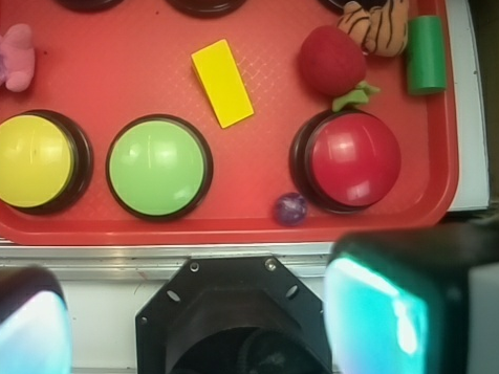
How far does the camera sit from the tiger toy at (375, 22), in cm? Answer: Roughly 26 cm.
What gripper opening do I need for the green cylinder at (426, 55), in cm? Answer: About 3 cm.
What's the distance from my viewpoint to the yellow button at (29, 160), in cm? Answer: Roughly 26 cm from the viewpoint.
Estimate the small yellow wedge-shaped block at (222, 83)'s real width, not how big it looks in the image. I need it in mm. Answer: Somewhere near 32 mm.
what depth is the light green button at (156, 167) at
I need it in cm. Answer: I'd say 25 cm.
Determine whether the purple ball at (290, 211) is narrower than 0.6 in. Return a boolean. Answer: False
